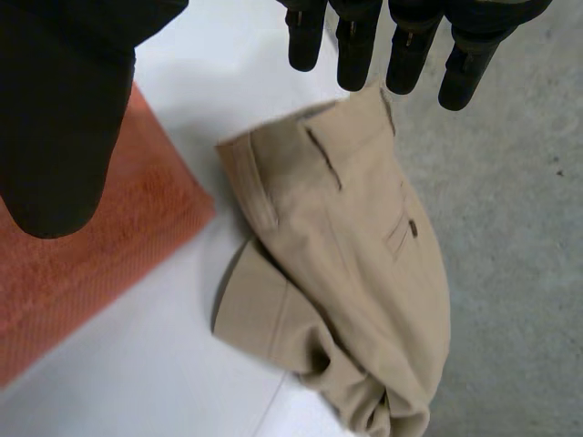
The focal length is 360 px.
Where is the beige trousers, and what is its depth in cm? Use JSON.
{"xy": [339, 299], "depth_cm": 21.5}
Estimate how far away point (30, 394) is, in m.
0.141
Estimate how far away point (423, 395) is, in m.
0.254
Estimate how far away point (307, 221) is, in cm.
20.5
